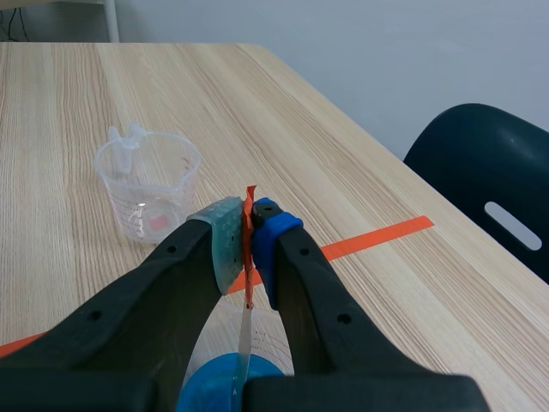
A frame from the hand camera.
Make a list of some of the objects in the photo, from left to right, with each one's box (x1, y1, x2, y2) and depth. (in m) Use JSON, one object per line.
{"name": "orange tape strip", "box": [0, 216, 434, 357], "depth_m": 0.381}
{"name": "clear plastic measuring cup", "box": [94, 124, 200, 243], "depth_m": 0.371}
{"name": "dark plastic chair", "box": [404, 104, 549, 283], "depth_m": 0.613}

